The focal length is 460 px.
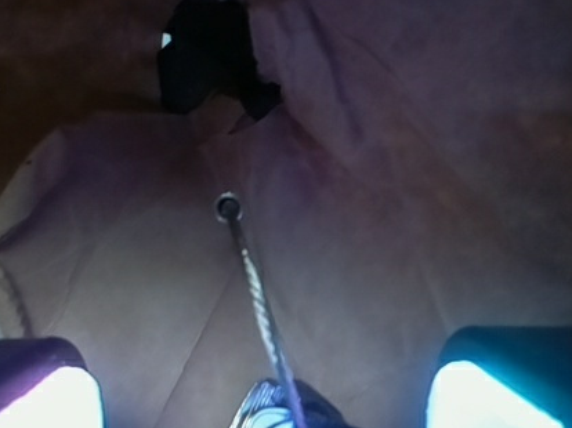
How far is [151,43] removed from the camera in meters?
0.113

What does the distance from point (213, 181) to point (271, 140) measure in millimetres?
18

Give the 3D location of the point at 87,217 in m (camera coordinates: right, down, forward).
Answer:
(-0.042, 0.001, 0.094)

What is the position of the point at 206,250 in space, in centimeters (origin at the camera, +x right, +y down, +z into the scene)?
(-1.8, 0.8, 10.1)

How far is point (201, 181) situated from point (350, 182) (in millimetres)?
37

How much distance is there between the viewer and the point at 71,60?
0.107m

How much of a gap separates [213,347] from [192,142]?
4.9 cm

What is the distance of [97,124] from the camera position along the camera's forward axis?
94 mm

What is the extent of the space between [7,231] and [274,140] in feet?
0.190

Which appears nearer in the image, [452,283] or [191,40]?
[452,283]

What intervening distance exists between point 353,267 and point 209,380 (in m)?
0.037

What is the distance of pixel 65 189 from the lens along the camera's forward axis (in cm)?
9.0

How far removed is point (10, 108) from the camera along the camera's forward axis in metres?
0.102

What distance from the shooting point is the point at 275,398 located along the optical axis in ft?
0.287

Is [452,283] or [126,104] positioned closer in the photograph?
[452,283]

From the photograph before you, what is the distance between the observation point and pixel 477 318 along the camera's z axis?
7.8cm

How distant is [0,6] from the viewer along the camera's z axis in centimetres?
9.5

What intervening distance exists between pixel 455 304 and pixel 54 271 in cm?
7.6

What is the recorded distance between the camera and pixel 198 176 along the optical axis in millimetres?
108

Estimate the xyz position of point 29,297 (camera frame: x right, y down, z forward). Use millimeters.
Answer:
(-49, 16, 84)

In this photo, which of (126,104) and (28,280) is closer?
(28,280)
